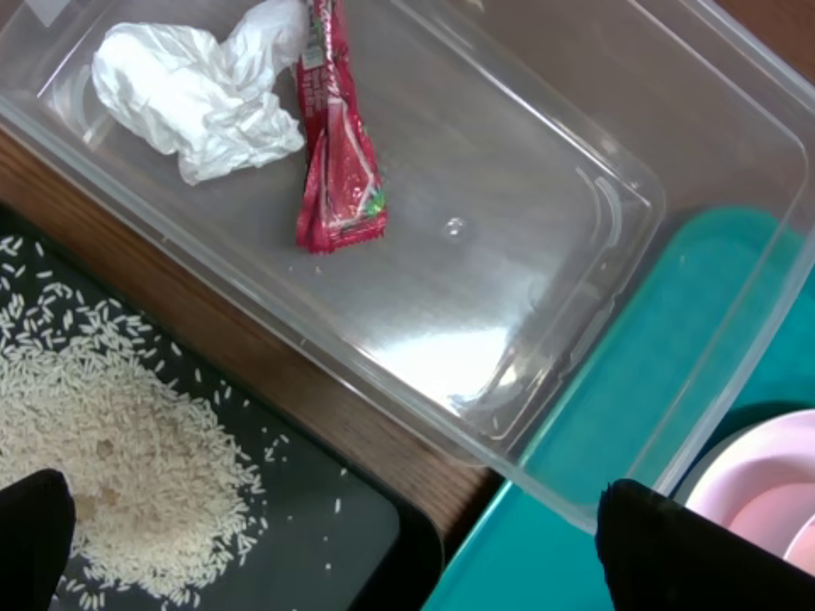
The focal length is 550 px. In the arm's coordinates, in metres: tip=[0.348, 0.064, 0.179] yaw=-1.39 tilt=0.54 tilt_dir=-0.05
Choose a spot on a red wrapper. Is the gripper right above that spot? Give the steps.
Red wrapper: at (345, 213)
Spot straight below the gripper: (285, 398)
Offset right in the image: about 0.025 m
Offset up in the image: about 0.088 m
Image right, in the arm's axes = (cos(yaw), sin(yaw)) = (cos(-1.39), sin(-1.39)) = (0.180, -0.984)
Image up, in the arm's axes = (-sin(yaw), cos(yaw)) = (0.984, 0.180)
Move = offset right * image right + offset up * image up = 0.025 * (0.180, -0.984) + 0.088 * (0.984, 0.180) = (0.091, -0.009) m
Goal = tip + move = (0.348, 0.064) + (0.091, -0.009) = (0.439, 0.055) m
Distance to move = sqrt(0.091^2 + (-0.009)^2) = 0.091 m
Lined up (within 0.02 m)? 0.091 >= 0.02, so no
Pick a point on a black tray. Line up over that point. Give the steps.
Black tray: at (286, 577)
Spot straight below the gripper: (285, 398)
Offset right in the image: about 0.002 m
Offset up in the image: about -0.088 m
Image right, in the arm's axes = (cos(yaw), sin(yaw)) = (cos(-1.39), sin(-1.39)) = (0.180, -0.984)
Image up, in the arm's axes = (-sin(yaw), cos(yaw)) = (0.984, 0.180)
Move = offset right * image right + offset up * image up = 0.002 * (0.180, -0.984) + (-0.088) * (0.984, 0.180) = (-0.086, -0.018) m
Goal = tip + move = (0.348, 0.064) + (-0.086, -0.018) = (0.262, 0.046) m
Distance to move = sqrt((-0.086)^2 + (-0.018)^2) = 0.088 m
Lined up before moving (within 0.02 m)? 0.088 >= 0.02, so no
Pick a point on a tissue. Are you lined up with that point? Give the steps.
Tissue: at (184, 85)
Spot straight below the gripper: (285, 398)
Offset right in the image: about -0.045 m
Offset up in the image: about 0.130 m
Image right, in the arm's axes = (cos(yaw), sin(yaw)) = (cos(-1.39), sin(-1.39)) = (0.180, -0.984)
Image up, in the arm's axes = (-sin(yaw), cos(yaw)) = (0.984, 0.180)
Move = offset right * image right + offset up * image up = -0.045 * (0.180, -0.984) + 0.130 * (0.984, 0.180) = (0.120, 0.068) m
Goal = tip + move = (0.348, 0.064) + (0.120, 0.068) = (0.468, 0.132) m
Distance to move = sqrt(0.120^2 + 0.068^2) = 0.138 m
Lined up (within 0.02 m)? 0.138 >= 0.02, so no
